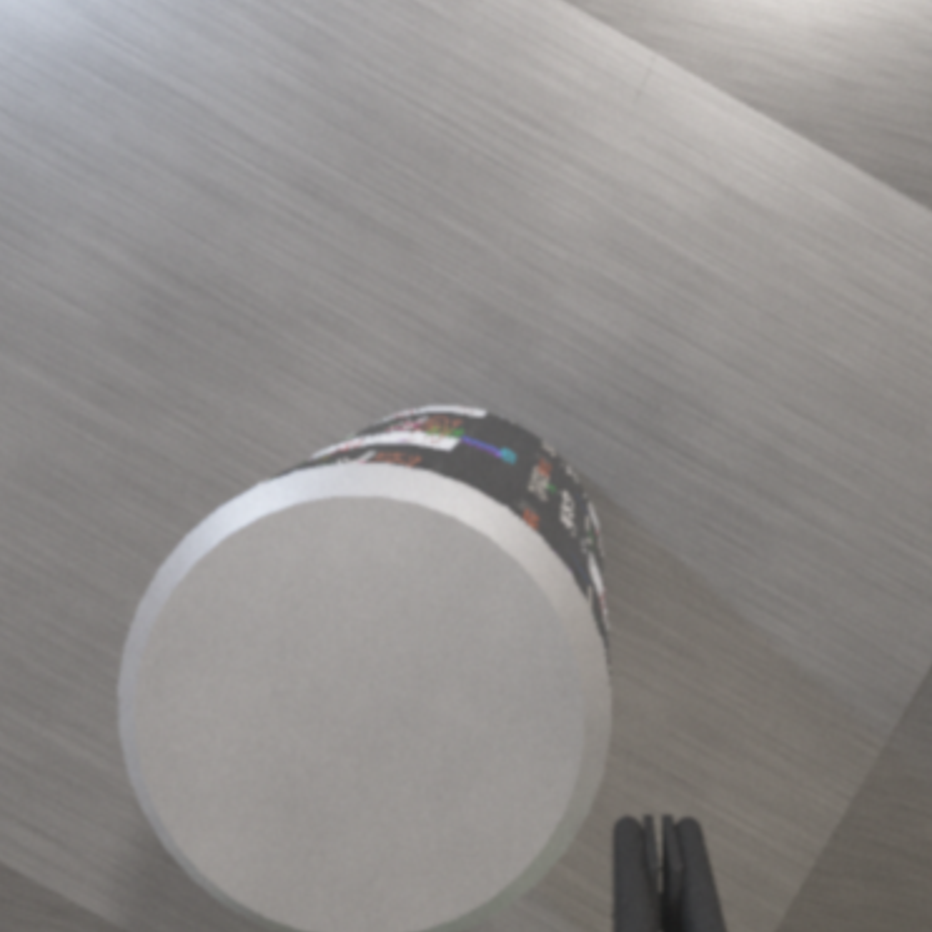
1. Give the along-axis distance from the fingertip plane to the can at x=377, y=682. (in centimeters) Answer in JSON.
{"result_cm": 2.5}
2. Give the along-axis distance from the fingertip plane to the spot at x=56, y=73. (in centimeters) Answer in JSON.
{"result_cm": 13.3}
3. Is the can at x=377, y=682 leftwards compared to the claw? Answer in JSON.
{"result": true}
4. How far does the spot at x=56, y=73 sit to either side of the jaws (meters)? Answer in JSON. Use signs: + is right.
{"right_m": -0.134}
